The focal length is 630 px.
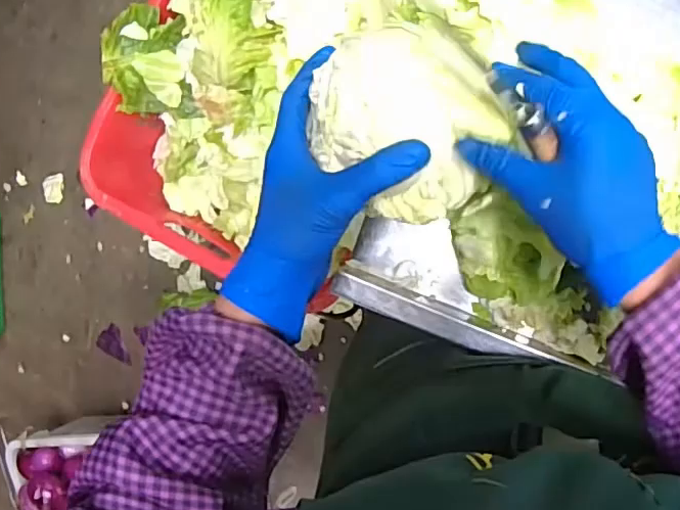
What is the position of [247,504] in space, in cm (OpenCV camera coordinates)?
(-7.1, 17.8, 42.5)

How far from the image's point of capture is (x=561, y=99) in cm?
31.8

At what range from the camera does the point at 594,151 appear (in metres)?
0.308

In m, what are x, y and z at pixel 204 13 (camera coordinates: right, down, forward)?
(-0.173, -0.294, 0.721)

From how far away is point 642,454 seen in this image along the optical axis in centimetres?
33.2

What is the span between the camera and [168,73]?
80.1 centimetres

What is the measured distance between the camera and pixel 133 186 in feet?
2.897

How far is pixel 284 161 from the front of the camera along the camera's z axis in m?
0.396

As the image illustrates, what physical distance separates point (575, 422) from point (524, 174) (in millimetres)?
151

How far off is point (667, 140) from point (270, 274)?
323mm

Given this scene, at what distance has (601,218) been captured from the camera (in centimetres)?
31.0

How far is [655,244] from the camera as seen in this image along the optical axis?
0.313 metres

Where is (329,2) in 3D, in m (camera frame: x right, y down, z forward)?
(-0.020, -0.310, 0.729)

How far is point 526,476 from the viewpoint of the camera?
8.86 inches
